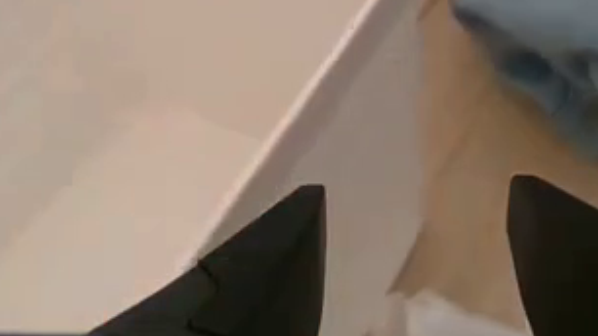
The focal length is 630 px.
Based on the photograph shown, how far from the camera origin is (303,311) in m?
0.096

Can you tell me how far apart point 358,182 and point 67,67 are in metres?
0.278

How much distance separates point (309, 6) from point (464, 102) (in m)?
0.181

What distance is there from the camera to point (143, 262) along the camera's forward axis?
0.426 meters

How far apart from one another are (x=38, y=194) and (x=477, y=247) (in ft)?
0.999

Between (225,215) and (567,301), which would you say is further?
(225,215)

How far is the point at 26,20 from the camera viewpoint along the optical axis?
0.416 metres

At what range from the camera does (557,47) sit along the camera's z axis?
324 millimetres

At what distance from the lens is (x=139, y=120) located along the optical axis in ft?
1.652

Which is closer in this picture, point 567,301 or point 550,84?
point 567,301

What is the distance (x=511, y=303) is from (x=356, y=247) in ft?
0.403

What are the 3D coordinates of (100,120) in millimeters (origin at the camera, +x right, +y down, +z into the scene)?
(-148, -37, 490)

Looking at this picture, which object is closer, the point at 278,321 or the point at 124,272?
the point at 278,321

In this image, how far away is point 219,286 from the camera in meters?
0.071

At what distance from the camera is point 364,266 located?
0.308 metres

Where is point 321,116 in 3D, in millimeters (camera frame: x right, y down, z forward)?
(8, -17, 205)

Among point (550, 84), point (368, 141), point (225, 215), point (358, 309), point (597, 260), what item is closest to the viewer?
point (597, 260)

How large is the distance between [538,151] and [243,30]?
20.6 cm

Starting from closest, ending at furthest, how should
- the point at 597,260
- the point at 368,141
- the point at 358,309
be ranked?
1. the point at 597,260
2. the point at 368,141
3. the point at 358,309

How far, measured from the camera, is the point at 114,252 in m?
0.436

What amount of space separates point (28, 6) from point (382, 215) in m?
0.270

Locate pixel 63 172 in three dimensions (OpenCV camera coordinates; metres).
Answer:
(-0.168, 0.002, 0.476)

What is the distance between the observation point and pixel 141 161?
479 millimetres
